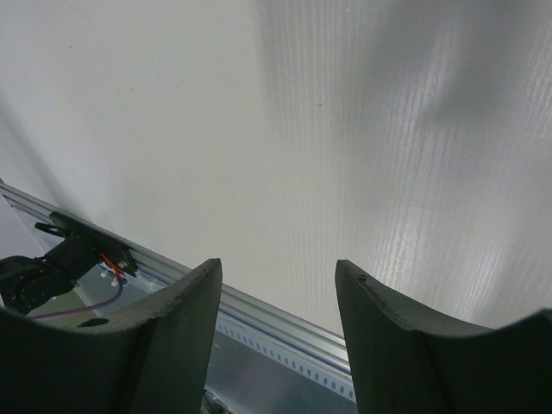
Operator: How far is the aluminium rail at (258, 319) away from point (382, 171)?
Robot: About 30.4 cm.
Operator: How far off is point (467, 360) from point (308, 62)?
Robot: About 18.3 cm.
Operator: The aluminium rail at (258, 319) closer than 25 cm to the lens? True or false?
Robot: False.
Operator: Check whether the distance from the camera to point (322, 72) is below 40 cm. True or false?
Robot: True.
